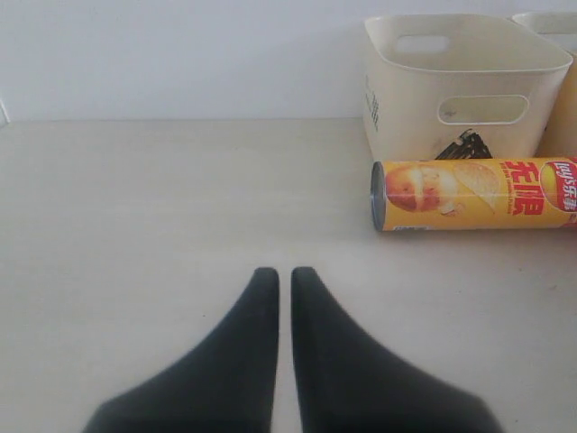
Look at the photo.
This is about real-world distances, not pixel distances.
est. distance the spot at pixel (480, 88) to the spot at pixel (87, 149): 49 centimeters
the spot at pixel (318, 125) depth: 66 centimeters
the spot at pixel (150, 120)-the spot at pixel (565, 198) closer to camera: the spot at pixel (565, 198)
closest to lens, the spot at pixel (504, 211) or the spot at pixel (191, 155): the spot at pixel (504, 211)
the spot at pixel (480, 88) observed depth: 40 centimeters
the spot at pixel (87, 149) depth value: 61 centimeters
